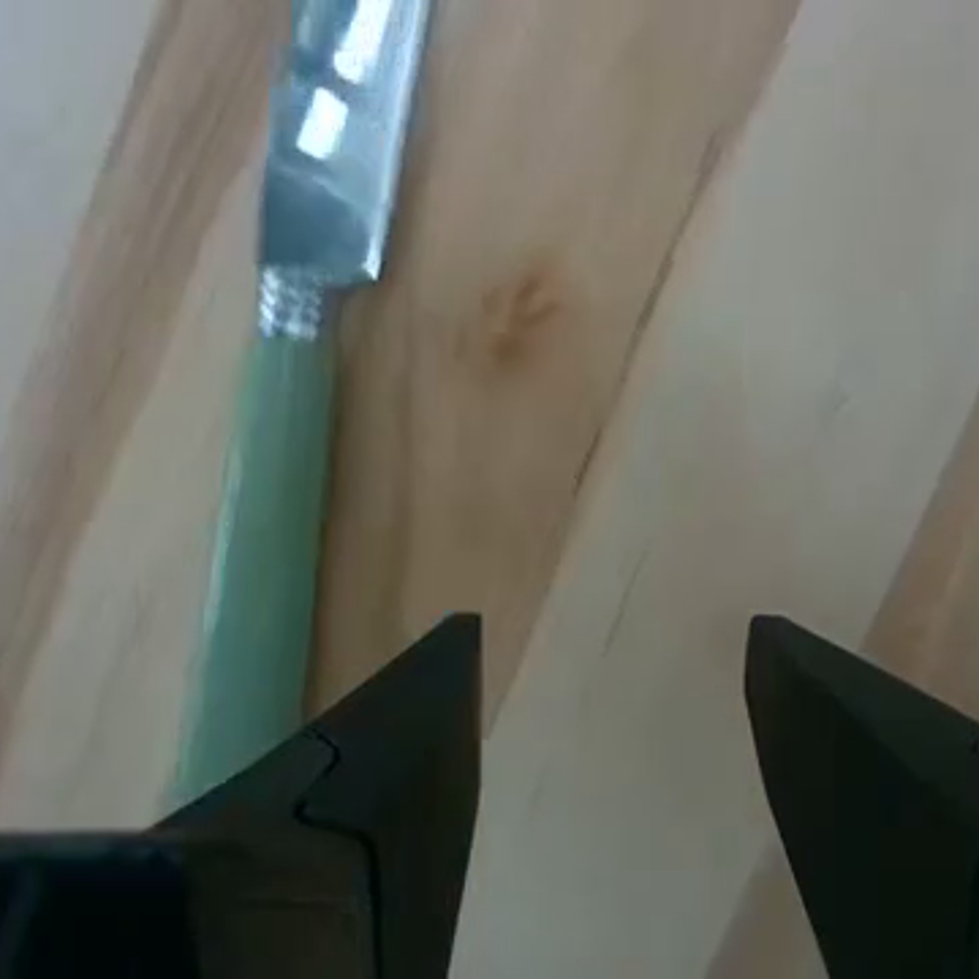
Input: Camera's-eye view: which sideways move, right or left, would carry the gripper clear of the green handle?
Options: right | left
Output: right
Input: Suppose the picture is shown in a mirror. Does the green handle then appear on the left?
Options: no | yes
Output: no
